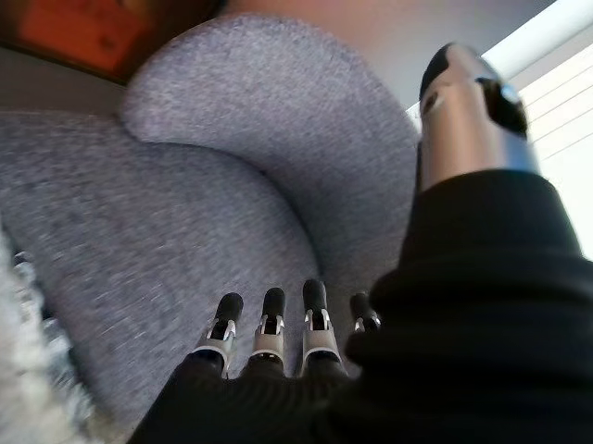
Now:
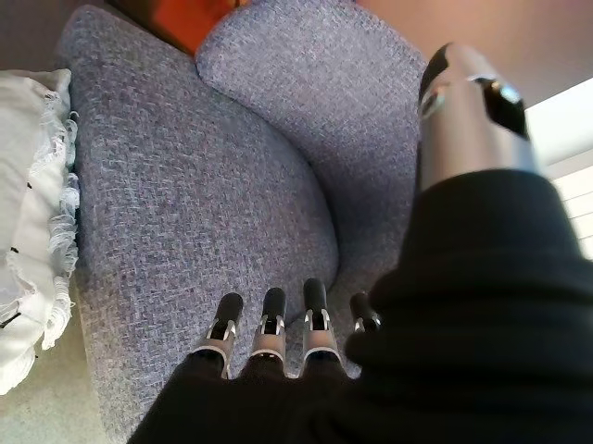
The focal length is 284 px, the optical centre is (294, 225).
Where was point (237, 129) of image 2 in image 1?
[193, 181]
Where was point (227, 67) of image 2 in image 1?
[161, 119]
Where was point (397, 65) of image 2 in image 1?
[329, 63]
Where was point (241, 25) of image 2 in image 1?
[166, 74]
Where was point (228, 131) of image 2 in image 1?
[187, 189]
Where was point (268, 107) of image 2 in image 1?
[211, 139]
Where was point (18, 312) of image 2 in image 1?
out of view
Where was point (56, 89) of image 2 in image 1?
out of view
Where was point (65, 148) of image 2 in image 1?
[35, 296]
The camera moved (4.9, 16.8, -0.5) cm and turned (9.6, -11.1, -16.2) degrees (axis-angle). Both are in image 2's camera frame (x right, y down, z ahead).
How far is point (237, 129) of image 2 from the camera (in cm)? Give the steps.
Match in image 1: (193, 181)
Lens distortion: small
With the camera's turn undone = (193, 181) rotated by (-9.6, 11.1, 16.2) degrees = (261, 212)
Disparity in y = 212 - 129 = 83 px
Pixels from centre = 212 - 225 = -13 px
Depth = (focal length * move down - pixels from centre * move ahead) / disparity = (284 * 16.8 - (-13) * (-0.5)) / 83 = (4771.2 - 6.5) / 83 = 4764.7 / 83 = 57.4 cm
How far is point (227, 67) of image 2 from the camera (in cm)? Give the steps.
Match in image 1: (161, 119)
Lens distortion: small
With the camera's turn undone = (161, 119) rotated by (-9.6, 11.1, 16.2) degrees = (252, 153)
Disparity in y = 153 - 67 = 86 px
Pixels from centre = 153 - 225 = -72 px
Depth = (focal length * move down - pixels from centre * move ahead) / disparity = (284 * 16.8 - (-72) * (-0.5)) / 86 = (4771.2 - 36) / 86 = 4735.2 / 86 = 55.1 cm
